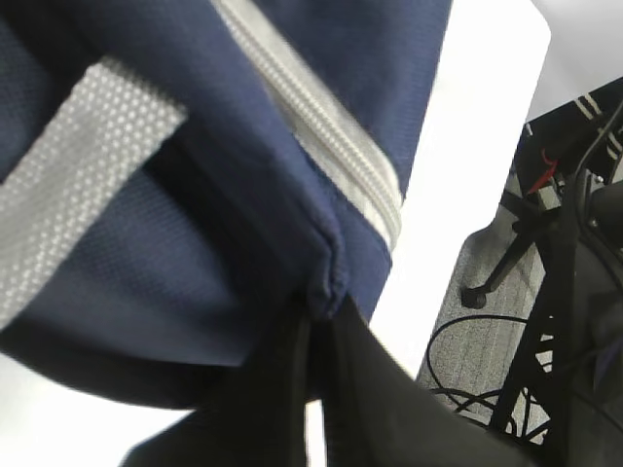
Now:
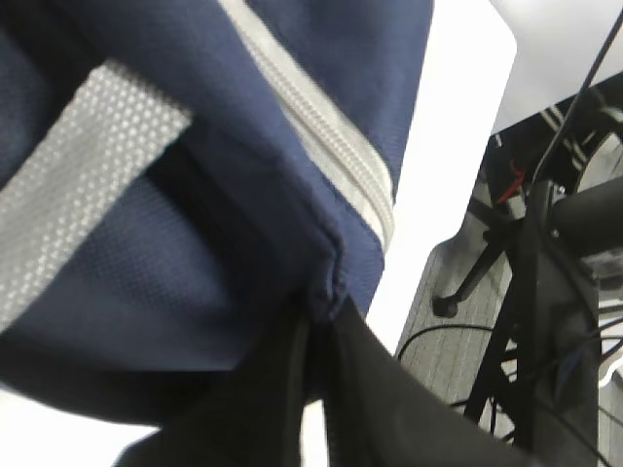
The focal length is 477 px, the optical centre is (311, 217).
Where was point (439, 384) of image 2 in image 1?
[467, 375]
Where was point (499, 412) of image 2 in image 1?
[534, 403]
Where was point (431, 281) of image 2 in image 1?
[459, 272]
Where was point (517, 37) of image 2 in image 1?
[550, 23]
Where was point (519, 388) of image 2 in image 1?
[554, 380]
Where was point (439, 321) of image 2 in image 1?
[467, 312]
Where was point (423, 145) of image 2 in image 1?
[458, 134]
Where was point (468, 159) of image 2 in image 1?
[504, 147]
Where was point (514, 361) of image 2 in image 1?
[549, 352]
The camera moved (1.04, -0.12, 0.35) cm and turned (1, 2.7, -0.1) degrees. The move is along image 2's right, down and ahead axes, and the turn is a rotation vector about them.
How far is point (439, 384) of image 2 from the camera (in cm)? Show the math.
Match in image 1: (467, 375)
Lens distortion: small
With the camera's turn undone = (467, 375) rotated by (-1, -2.7, 0.1) degrees = (443, 382)
Shift in x = 443 - 439 = 4 px, too small to triangulate
Depth by eye ≈ 127.2 cm
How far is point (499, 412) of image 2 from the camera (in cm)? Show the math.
Match in image 1: (534, 403)
Lens distortion: small
With the camera's turn undone = (534, 403) rotated by (-1, -2.7, 0.1) degrees = (508, 409)
Shift in x = 508 - 499 = 9 px, too small to triangulate
Depth by eye ≈ 50.8 cm
